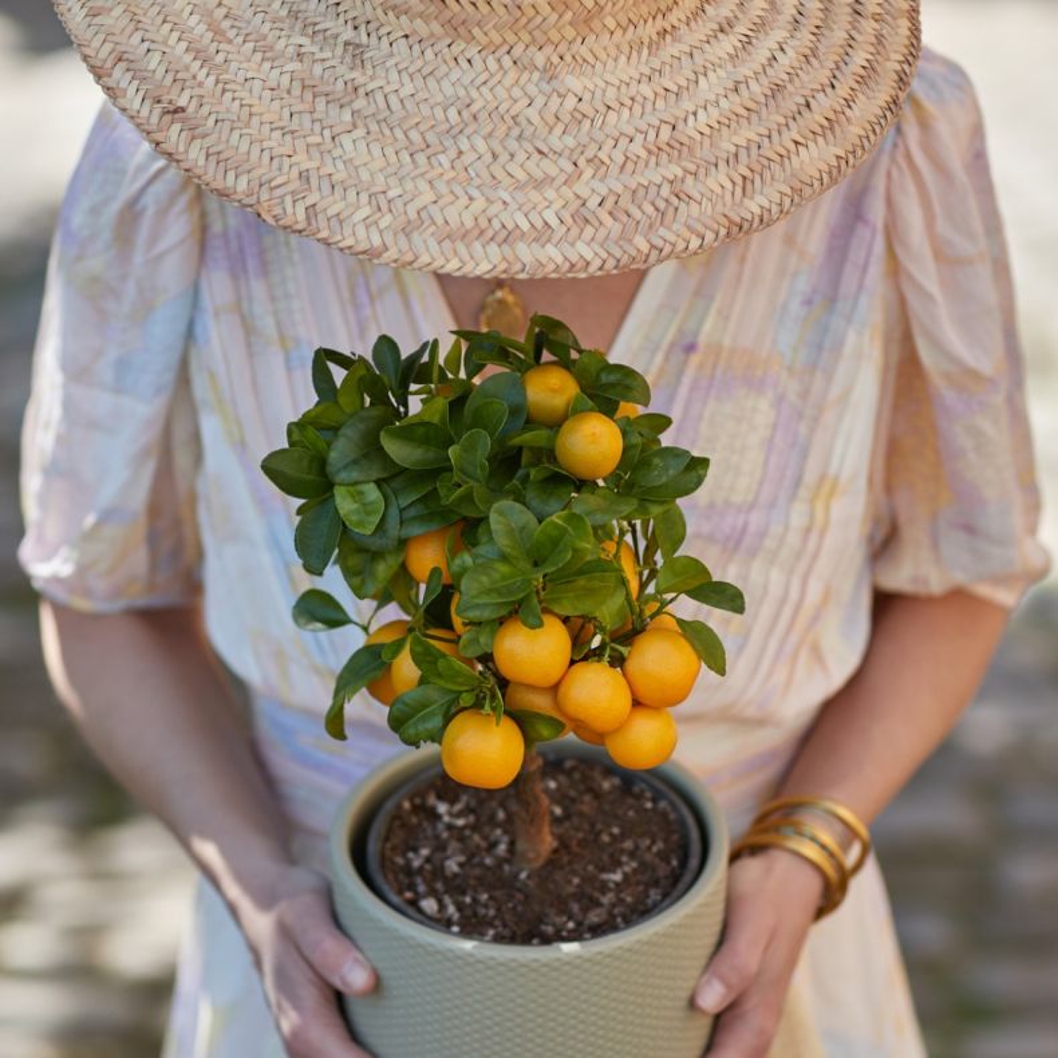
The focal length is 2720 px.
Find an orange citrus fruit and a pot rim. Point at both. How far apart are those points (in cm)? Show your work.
Orange citrus fruit: pixel (482, 750), depth ≈ 115.9 cm
Pot rim: pixel (521, 951), depth ≈ 121.5 cm
Gap in the image plane ≈ 9.6 cm
Depth gap = 121.5 - 115.9 = 5.6 cm
Straight-line distance = sqrt(gap in the image plane^2 + depth gap^2) = sqrt(9.6^2 + 5.6^2) = 11.1 cm
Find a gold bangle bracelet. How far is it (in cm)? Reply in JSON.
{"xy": [804, 853], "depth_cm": 138.9}
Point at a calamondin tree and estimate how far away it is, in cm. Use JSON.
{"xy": [504, 552], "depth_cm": 112.6}
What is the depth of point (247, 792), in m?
1.484
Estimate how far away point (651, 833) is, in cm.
131.2
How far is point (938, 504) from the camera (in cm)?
148.3
